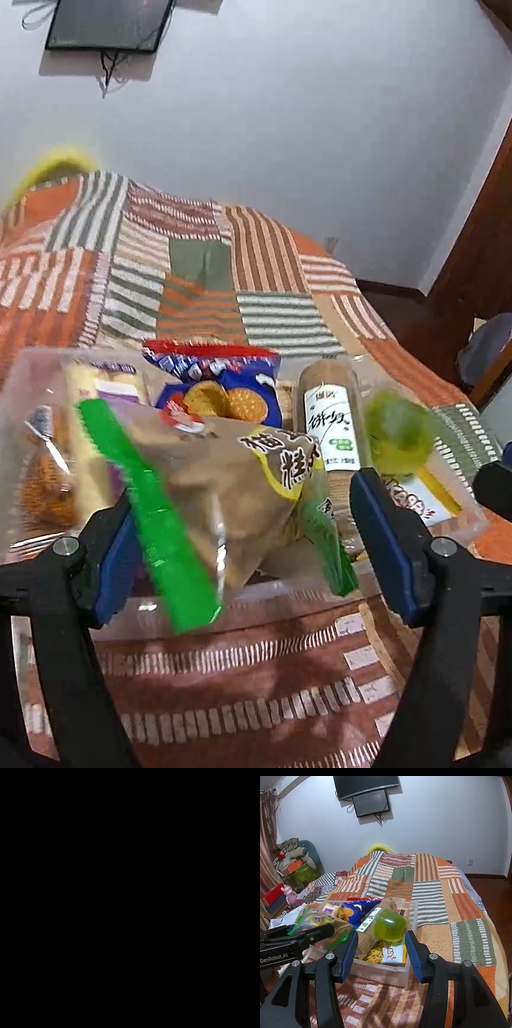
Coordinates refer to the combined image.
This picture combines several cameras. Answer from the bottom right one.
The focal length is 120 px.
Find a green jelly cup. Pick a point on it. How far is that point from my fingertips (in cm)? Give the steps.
Where the fingertips would meet: pixel (381, 937), depth ≈ 12.9 cm
Green jelly cup: pixel (390, 927), depth ≈ 16.0 cm
Ahead = object depth − fingertip depth = 16.0 − 12.9 = 3.1 cm
Right of the fingertips ≈ 1.2 cm
Down from the fingertips ≈ -0.6 cm
Distance = √(ahead² + right² + down²) = √(3.1² + 1.2² + (-0.6)²) = 3.4 cm
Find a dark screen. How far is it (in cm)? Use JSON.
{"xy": [371, 803], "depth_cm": 96.8}
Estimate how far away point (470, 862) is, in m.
1.26
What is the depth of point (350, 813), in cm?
112.1
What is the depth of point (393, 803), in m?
1.00
